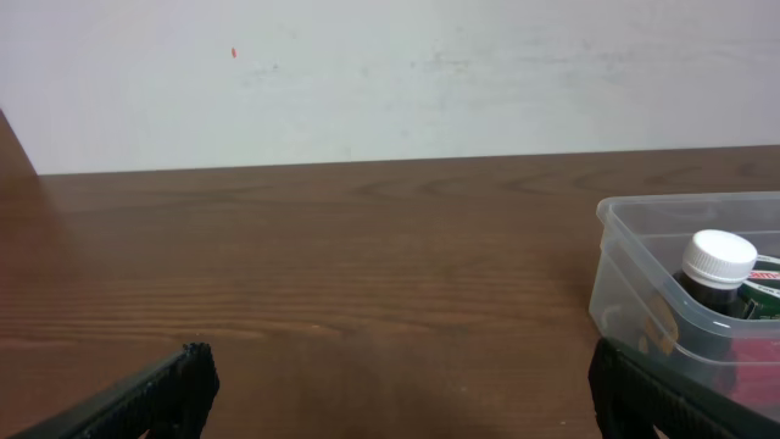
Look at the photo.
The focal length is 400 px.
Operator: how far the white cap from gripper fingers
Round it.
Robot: About 21 cm
